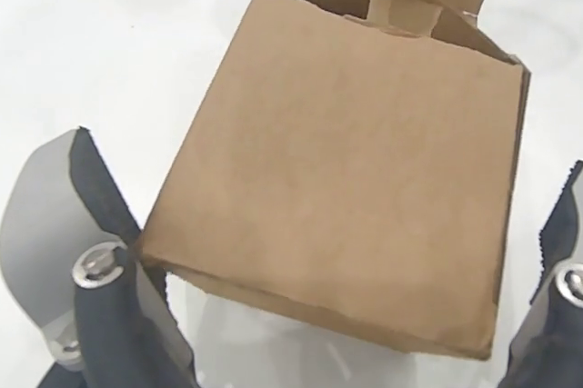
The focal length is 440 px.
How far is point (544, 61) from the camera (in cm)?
24.3
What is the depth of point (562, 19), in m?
0.261
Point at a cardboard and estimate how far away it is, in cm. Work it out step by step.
Pixel: (336, 185)
Endpoints: (208, 89), (512, 183)
Apparent span = sqrt((512 - 208)^2 + (183 - 89)^2) = 318 px
Real span ≈ 8.4 cm
Distance = focal length * real span / apparent span = 440 * 8.4 / 318 = 11.6 cm
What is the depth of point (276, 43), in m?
0.121
